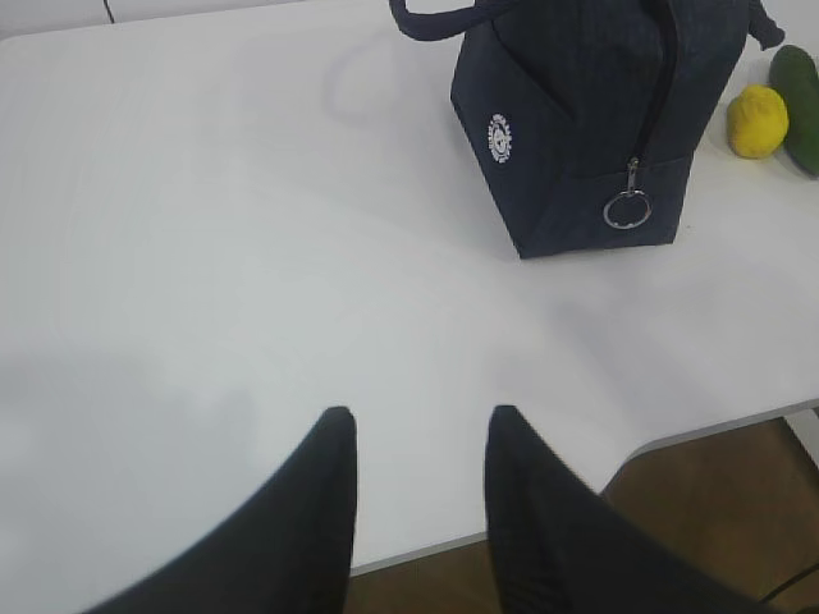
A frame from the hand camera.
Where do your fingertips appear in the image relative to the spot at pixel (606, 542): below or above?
above

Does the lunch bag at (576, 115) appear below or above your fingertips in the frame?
above

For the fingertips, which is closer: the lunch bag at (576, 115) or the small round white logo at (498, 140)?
lunch bag

